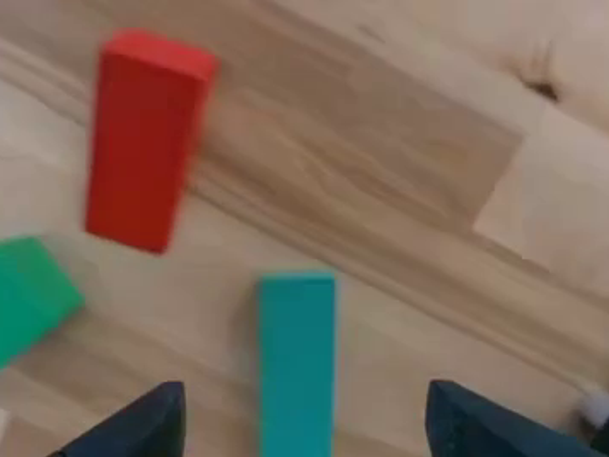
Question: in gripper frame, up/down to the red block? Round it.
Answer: 0.04 meters up

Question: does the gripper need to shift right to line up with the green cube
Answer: no

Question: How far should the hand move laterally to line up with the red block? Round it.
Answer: 0.05 meters to the left

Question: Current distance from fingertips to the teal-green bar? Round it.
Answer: 0.08 meters

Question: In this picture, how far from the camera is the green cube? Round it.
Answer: 0.16 meters

